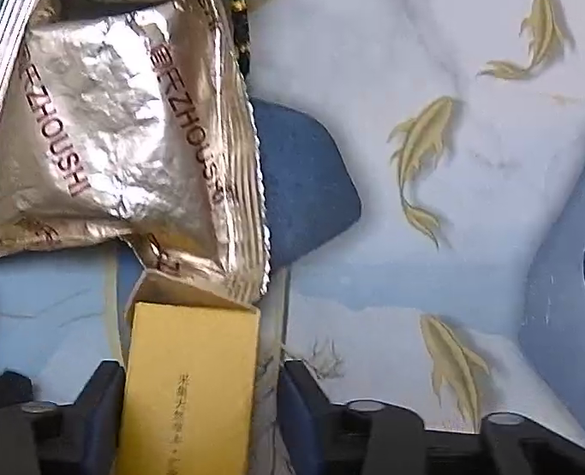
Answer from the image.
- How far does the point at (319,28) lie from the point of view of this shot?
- 21.2 cm
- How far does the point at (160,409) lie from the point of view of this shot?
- 12.5 cm
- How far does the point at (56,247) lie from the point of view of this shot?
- 17.0 cm
